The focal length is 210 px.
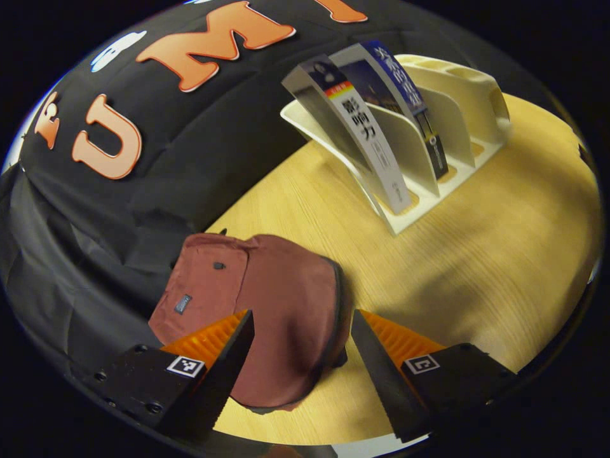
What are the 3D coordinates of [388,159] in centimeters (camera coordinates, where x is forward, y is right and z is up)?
(21.0, 9.8, 9.2)

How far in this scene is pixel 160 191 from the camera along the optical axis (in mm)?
548

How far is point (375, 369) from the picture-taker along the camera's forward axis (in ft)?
0.274

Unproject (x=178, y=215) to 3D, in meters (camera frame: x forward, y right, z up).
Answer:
(0.643, -0.465, 0.057)

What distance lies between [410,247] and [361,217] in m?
0.102

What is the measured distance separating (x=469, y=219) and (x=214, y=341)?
0.996 ft

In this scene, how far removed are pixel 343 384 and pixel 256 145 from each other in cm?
66.7

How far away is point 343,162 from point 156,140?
1.852 feet

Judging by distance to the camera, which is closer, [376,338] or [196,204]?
[376,338]

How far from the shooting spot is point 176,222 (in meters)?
0.661

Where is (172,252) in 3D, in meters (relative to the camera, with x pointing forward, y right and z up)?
(0.641, -0.495, -0.099)

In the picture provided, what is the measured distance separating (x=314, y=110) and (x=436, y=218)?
0.793ft

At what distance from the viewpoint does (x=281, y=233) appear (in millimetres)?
417

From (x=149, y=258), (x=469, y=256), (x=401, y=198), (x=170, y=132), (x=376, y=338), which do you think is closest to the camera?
(x=376, y=338)

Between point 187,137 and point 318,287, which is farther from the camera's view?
point 187,137

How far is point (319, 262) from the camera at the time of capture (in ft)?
0.816

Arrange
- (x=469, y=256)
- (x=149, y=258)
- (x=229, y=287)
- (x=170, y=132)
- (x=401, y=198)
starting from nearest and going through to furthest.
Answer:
(x=469, y=256)
(x=401, y=198)
(x=229, y=287)
(x=170, y=132)
(x=149, y=258)

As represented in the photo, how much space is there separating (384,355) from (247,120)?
0.625 metres

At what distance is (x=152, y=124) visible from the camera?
0.375 m

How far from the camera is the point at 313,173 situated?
491 millimetres

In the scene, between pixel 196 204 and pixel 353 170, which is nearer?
pixel 353 170

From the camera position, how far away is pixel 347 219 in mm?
330

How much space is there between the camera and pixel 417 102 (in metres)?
0.194
